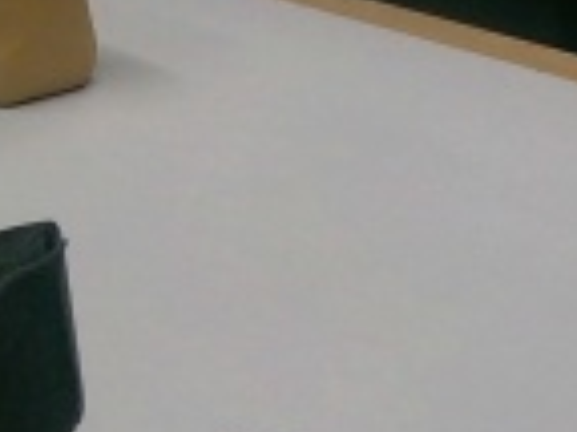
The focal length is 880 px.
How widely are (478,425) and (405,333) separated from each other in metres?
0.048

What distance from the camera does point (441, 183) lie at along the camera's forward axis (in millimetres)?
372

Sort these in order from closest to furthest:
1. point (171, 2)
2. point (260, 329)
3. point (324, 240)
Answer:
point (260, 329), point (324, 240), point (171, 2)

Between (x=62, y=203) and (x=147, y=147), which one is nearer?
(x=62, y=203)

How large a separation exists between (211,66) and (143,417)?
0.291 m

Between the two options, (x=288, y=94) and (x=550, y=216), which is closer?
(x=550, y=216)

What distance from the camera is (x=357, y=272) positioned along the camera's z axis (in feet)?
1.024

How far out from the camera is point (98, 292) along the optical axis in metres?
0.308

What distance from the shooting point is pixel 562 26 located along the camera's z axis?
164.8cm

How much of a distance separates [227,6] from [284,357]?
39.5cm

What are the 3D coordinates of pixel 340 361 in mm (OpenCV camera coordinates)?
(17, 44, 268)

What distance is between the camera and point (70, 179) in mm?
385

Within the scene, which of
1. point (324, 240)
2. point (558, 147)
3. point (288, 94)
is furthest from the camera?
point (288, 94)

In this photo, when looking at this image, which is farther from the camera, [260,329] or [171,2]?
[171,2]

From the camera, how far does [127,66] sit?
1.664 feet

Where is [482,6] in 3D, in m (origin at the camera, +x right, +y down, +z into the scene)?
(0.380, -0.410, 1.669)

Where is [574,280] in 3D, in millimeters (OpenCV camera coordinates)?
(102, 23, 302)

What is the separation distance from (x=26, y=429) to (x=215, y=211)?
27.7 centimetres

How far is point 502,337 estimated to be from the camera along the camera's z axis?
0.275 metres

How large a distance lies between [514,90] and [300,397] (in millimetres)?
270

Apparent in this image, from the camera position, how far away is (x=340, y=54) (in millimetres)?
524

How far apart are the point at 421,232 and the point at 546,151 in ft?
0.332

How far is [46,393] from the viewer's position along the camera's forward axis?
82 millimetres
